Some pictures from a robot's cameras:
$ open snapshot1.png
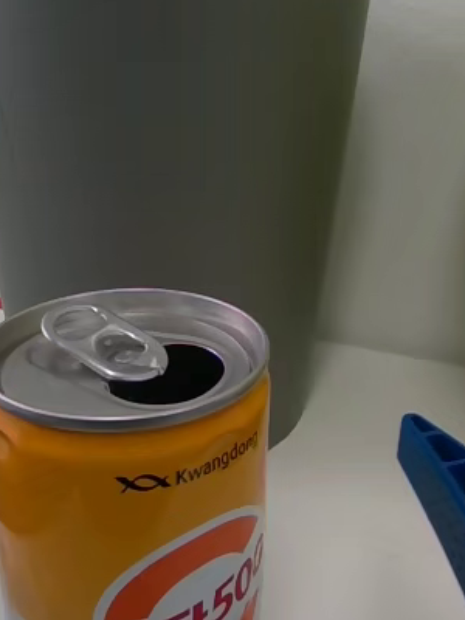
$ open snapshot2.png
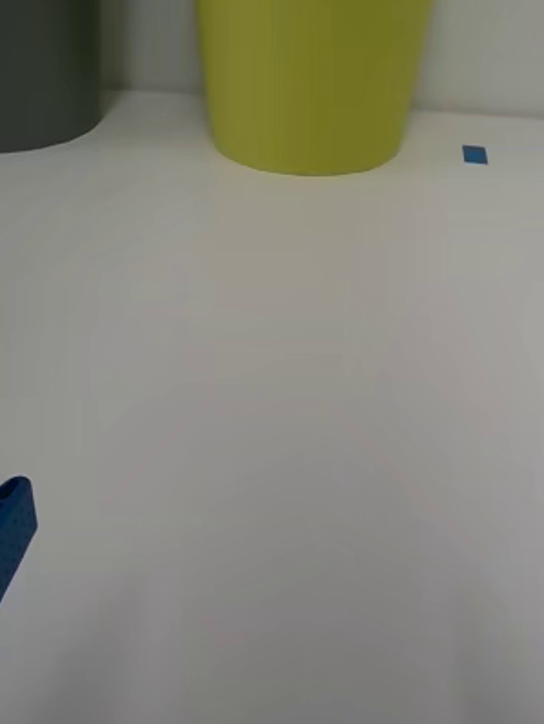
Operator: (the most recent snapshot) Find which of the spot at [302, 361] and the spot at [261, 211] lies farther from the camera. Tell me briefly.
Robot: The spot at [261, 211] sits farther back.
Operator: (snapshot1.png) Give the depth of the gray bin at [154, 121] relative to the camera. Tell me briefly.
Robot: Its depth is about 217 mm.
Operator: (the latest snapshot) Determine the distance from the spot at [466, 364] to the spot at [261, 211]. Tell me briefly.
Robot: It comes to 193 mm.
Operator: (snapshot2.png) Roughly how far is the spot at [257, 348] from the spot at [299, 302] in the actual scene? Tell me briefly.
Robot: Best guess: 47 mm.
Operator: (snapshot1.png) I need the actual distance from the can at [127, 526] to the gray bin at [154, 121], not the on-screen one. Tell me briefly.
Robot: About 160 mm apart.
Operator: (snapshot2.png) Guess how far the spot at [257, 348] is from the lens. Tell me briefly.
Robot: Estimated at 361 mm.
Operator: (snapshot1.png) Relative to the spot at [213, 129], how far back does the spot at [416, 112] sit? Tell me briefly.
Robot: The spot at [416, 112] is 134 mm farther back.
